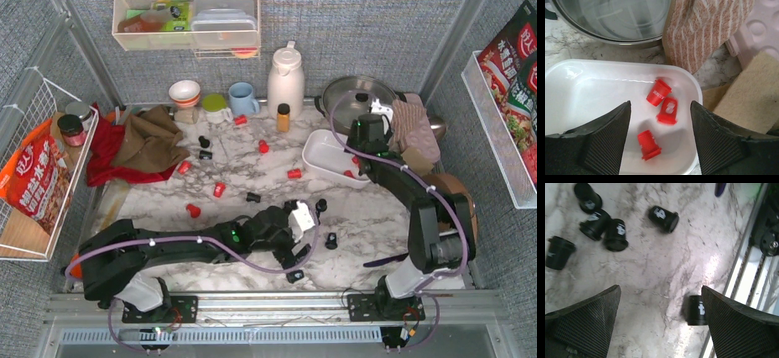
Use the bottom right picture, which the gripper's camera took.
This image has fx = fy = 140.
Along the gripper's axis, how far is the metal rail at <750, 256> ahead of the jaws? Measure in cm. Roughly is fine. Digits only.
10
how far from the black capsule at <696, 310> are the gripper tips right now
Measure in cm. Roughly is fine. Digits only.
9
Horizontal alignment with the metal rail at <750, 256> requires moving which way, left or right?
right
